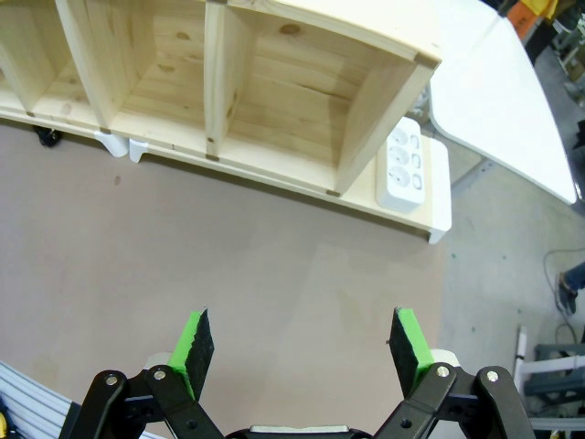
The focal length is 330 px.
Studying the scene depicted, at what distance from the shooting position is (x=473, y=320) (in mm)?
1513

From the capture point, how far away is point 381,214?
524 millimetres

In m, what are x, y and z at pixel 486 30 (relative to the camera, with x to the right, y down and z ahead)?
(0.810, -0.820, 1.043)

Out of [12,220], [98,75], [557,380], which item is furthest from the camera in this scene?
[557,380]

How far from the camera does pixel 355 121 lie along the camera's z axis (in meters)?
0.469

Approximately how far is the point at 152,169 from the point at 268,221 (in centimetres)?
21.4

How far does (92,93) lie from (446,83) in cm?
84.6

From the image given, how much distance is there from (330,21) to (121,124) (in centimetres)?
37.0

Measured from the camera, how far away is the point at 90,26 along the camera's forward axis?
298 millimetres

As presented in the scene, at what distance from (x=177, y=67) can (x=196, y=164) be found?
0.637ft

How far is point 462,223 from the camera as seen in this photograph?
1724 millimetres

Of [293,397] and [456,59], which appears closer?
[293,397]

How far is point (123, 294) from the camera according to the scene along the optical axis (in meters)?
0.434

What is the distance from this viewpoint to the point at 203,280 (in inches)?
18.43

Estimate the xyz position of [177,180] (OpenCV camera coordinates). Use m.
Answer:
(-0.188, -0.075, 0.515)

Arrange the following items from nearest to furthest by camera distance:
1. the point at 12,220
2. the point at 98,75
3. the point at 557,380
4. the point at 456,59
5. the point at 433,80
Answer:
the point at 98,75 < the point at 12,220 < the point at 433,80 < the point at 456,59 < the point at 557,380

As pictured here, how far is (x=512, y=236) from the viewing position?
1794 mm

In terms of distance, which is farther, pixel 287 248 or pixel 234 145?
pixel 287 248

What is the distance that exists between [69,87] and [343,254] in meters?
0.569

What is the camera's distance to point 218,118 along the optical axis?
0.400m

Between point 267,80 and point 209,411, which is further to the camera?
point 267,80

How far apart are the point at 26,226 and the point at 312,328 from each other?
0.502 meters

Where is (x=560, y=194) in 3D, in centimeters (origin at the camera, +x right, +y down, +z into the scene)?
(80.8, -9.8, 76.4)
